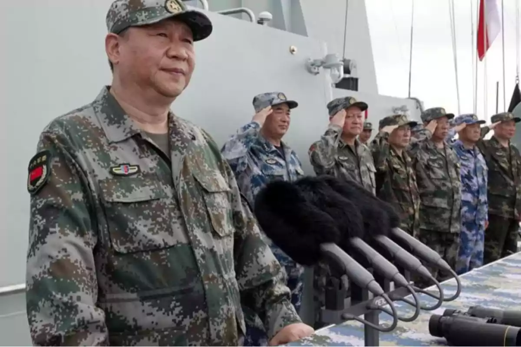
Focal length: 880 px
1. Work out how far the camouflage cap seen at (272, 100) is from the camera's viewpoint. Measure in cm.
That's 468.8 centimetres.
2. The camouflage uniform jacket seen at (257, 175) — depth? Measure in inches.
183.3 inches.
